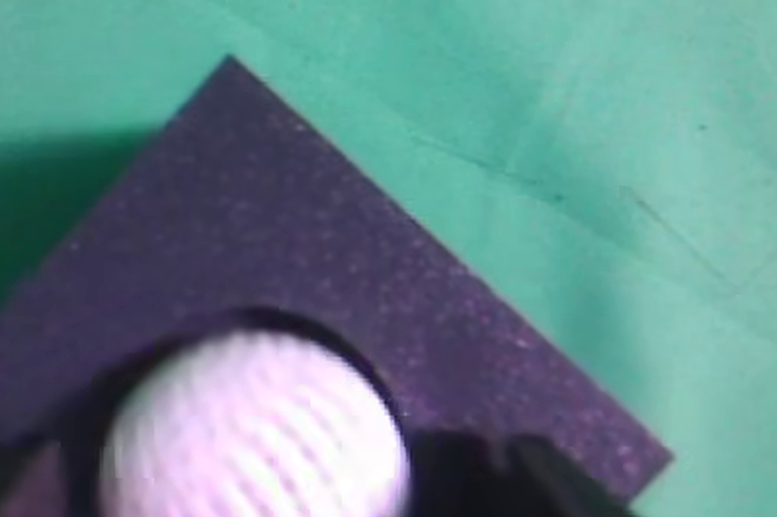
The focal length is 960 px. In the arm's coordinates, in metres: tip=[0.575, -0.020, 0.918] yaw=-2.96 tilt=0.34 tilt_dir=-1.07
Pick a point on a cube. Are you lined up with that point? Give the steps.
Cube: at (338, 262)
Where the gripper would land: (274, 425)
Error right in the picture ≈ 0.009 m
Error up in the picture ≈ 0.020 m
Picture right, in the arm's axes = (cos(yaw), sin(yaw)) = (cos(-2.96), sin(-2.96)) = (-0.984, -0.181)
Picture up, in the arm's axes = (-sin(yaw), cos(yaw)) = (0.181, -0.984)
Move = error right × picture right + error up × picture up = 0.009 × (-0.984, -0.181) + 0.020 × (0.181, -0.984) = (-0.005, -0.021) m
Target = tip + move = (0.575, -0.020) + (-0.005, -0.021) = (0.570, -0.041) m
Length of the move = √((-0.005)² + (-0.021)²) = 0.022 m
Lined up (within 0.02 m)? 0.022 ≥ 0.02, so no
